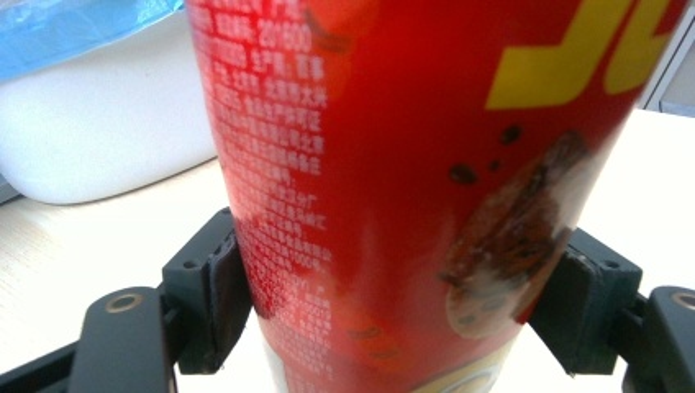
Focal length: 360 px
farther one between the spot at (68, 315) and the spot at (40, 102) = The spot at (40, 102)
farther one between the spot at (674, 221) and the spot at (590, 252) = The spot at (674, 221)
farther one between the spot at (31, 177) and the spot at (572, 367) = The spot at (31, 177)
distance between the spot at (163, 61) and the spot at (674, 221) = 340 mm
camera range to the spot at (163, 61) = 214 mm
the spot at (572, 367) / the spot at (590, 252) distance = 24 mm
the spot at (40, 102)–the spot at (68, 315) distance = 116 mm
